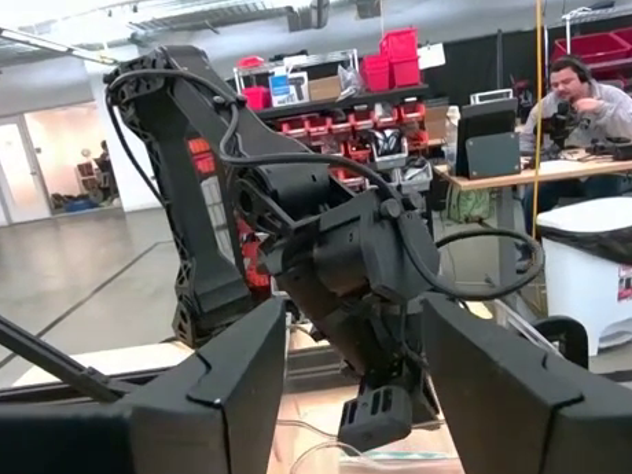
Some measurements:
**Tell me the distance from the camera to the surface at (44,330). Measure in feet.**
9.3

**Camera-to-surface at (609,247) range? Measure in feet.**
5.5

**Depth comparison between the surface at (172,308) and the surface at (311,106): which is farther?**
surface at (172,308)

